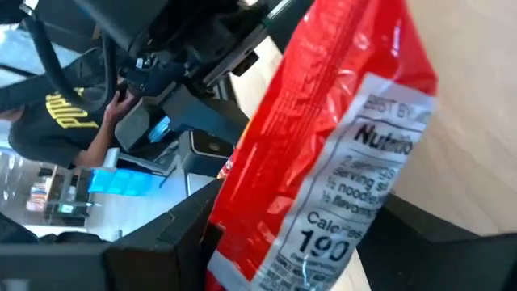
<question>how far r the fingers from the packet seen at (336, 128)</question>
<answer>It's 5.4 cm.</answer>
